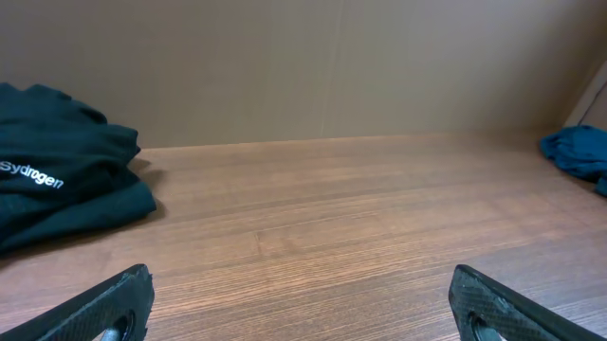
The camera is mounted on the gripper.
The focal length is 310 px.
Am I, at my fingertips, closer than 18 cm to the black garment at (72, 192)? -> no
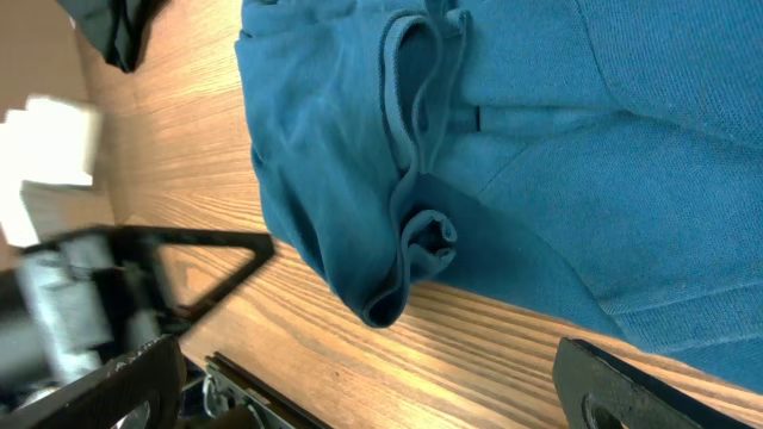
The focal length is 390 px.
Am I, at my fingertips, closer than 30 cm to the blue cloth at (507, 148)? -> yes
